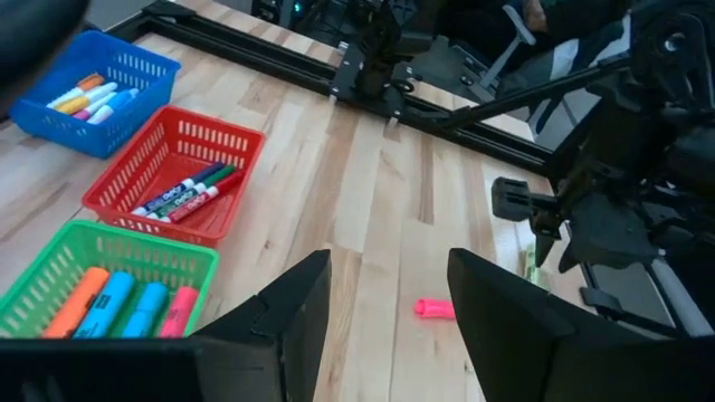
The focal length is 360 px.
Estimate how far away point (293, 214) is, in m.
0.415
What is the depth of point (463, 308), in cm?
9.5
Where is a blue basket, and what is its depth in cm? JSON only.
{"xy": [97, 54], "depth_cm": 43.9}
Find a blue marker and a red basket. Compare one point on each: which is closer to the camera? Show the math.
Blue marker: at (97, 319), depth ≈ 26.3 cm
Red basket: at (184, 140), depth ≈ 40.5 cm
Compare the depths: 26.3 < 40.5
Answer: blue marker
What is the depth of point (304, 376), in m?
0.076
